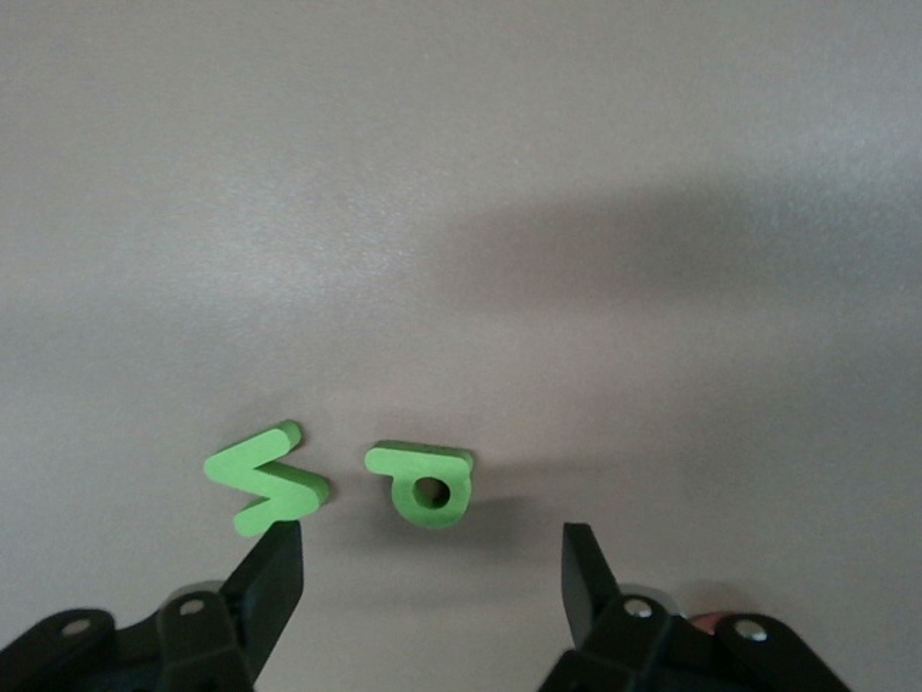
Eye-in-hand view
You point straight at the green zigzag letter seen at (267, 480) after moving 5 cm left and 2 cm up.
